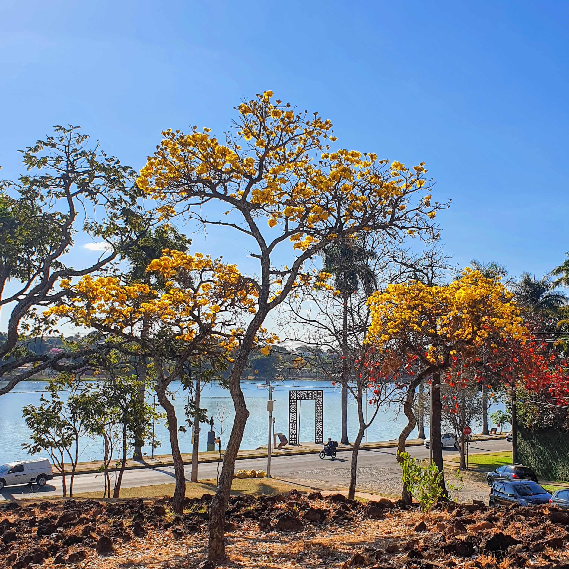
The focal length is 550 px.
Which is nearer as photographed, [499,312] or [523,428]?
[499,312]

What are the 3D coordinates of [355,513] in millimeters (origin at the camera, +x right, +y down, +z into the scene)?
(1397, 4490, 10703)

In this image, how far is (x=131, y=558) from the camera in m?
8.27

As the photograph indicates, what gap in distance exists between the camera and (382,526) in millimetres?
9562

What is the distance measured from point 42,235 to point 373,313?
1144 centimetres

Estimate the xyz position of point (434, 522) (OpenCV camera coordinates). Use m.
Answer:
(2.48, 3.93, 9.00)

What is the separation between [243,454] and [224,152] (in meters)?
29.4

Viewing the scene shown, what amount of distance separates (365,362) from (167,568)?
8390 millimetres

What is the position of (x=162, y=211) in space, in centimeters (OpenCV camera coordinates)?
(-237, -142, 1061)

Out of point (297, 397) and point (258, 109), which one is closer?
point (258, 109)

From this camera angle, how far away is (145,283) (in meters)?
16.1

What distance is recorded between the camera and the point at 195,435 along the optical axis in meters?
23.9

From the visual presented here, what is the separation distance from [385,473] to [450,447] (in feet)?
63.8

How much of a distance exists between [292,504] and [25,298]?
12144 millimetres

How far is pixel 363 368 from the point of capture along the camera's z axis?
16.7 metres

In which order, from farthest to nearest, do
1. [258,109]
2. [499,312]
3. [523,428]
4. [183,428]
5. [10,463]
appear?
[523,428] > [10,463] > [183,428] > [499,312] > [258,109]

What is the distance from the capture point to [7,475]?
25.9m

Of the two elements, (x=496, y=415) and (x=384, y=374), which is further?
(x=496, y=415)

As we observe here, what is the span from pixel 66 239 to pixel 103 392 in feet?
17.9

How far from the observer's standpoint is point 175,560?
8.02m

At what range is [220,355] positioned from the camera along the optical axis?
1503 centimetres

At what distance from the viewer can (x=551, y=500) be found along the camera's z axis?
553 inches

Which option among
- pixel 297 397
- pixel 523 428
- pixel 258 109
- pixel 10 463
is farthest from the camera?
pixel 297 397
